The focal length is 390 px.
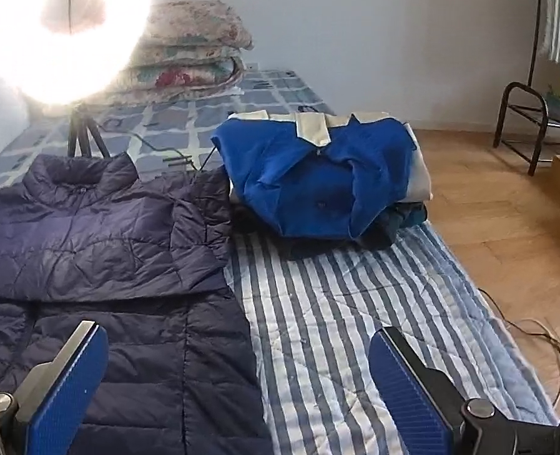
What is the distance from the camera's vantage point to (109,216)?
56.9cm

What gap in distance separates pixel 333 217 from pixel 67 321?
1.240ft

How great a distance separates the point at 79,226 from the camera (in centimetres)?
55.4

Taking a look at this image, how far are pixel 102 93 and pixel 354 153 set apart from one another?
989 mm

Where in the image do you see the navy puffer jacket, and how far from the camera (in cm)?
(57, 286), 44.3 cm

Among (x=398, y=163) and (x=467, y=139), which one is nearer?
(x=398, y=163)

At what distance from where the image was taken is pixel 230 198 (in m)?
0.565

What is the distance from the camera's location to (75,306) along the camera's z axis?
42.8 centimetres

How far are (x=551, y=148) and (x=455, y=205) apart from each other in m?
1.054

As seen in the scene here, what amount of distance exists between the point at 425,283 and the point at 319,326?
168 millimetres

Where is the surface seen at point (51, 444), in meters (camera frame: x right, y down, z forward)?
(-0.052, 0.053, 0.070)

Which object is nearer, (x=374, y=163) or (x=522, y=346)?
(x=374, y=163)

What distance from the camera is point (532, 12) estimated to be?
5.339ft

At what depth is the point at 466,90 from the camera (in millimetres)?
1892

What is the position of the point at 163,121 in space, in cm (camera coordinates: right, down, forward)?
(-32.0, -29.6, 102.2)

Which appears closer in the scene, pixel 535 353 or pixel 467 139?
pixel 535 353

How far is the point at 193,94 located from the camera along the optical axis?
1233mm

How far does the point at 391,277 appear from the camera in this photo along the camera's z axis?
1.693 ft
